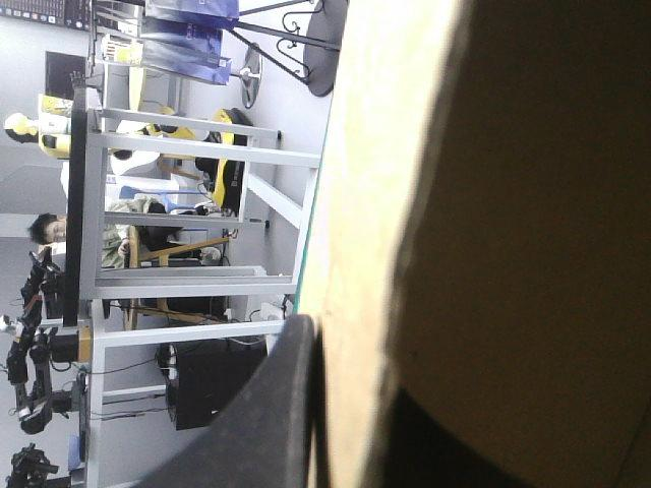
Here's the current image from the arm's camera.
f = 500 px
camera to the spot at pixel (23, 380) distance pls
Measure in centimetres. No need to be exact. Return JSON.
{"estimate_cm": 254}
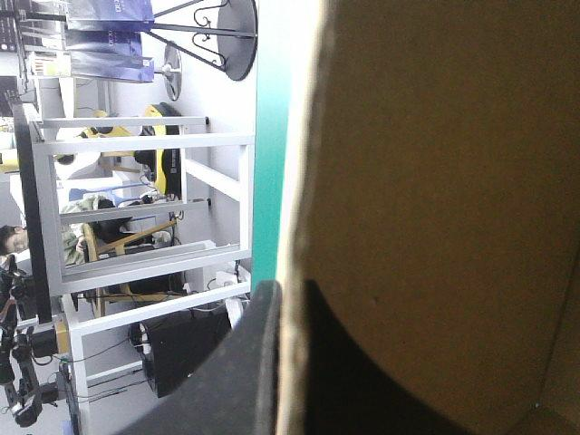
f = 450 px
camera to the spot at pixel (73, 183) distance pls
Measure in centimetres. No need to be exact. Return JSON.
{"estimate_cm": 508}
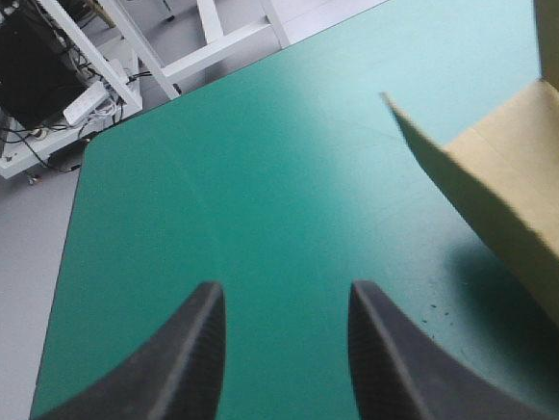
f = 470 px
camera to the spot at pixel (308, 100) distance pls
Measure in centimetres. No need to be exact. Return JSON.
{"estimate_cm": 60}
